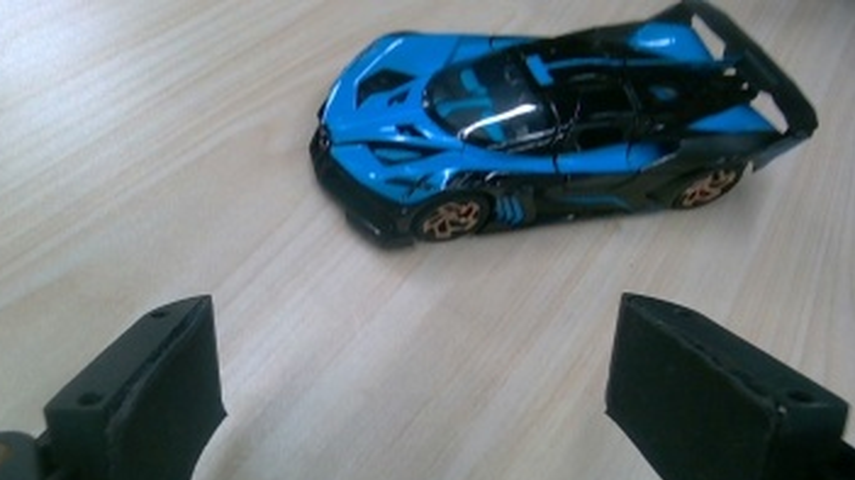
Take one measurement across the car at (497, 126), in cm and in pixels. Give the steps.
True size ~ 15.4 cm
Opposite edges: (310, 151), (795, 87)
Size in pixels = sqrt((795 - 310)**2 + (151 - 87)**2) = 489 px
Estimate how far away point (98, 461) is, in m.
0.062
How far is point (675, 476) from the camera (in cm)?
7.7
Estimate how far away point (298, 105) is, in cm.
18.0
